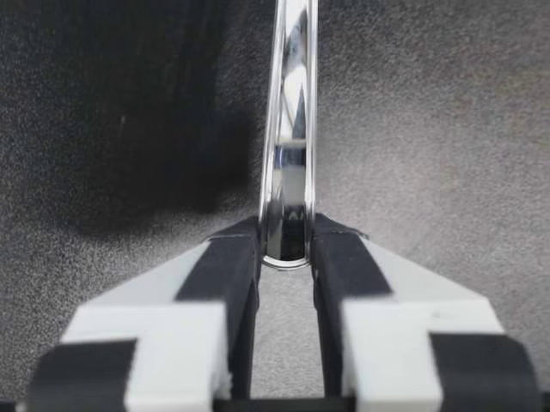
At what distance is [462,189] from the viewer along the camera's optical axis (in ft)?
0.70

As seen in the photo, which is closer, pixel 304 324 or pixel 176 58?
pixel 176 58

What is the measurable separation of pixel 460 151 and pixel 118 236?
12.9cm

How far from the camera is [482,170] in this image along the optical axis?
0.21m

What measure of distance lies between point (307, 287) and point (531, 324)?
10.4 cm

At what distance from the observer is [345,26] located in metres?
0.19

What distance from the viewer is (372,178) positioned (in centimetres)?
20.3

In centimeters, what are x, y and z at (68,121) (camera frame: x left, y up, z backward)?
(7.1, 2.6, -17.4)

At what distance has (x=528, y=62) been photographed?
20.5 centimetres

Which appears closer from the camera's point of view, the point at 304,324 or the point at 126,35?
the point at 126,35

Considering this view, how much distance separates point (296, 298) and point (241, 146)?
0.204 ft

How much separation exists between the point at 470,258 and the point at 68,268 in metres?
0.15

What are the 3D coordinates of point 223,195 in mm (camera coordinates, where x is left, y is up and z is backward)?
(24, 3, -191)

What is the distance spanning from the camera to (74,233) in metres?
0.18

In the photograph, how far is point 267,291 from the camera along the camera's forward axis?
0.669ft

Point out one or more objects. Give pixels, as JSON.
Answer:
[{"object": "shiny handle", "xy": [291, 154]}]

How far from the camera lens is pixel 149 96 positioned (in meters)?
0.18
